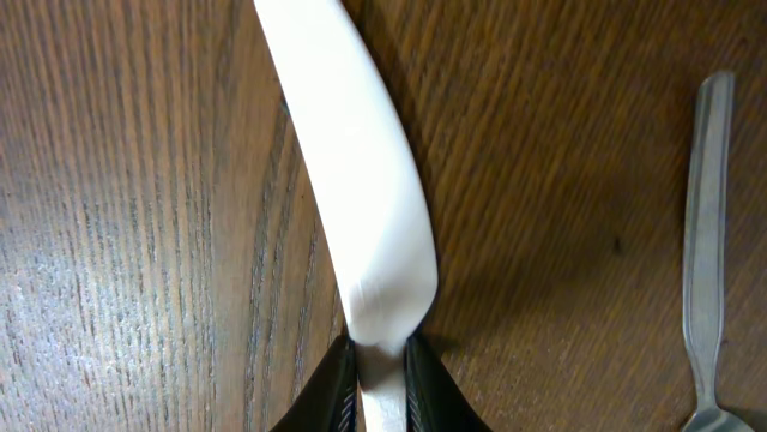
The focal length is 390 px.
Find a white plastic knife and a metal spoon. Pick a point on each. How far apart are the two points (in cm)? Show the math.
White plastic knife: at (355, 149), depth ≈ 7.6 cm
Metal spoon: at (720, 83), depth ≈ 7.5 cm
Difference in the image plane ≈ 7.2 cm
Depth difference = 7.6 − 7.5 = 0.1 cm
Distance = √(difference in the image plane² + depth difference²) = √(7.2² + 0.1²) = 7.2 cm
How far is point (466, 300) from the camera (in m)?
0.094
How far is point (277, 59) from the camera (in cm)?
6.9
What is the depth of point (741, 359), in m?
0.108
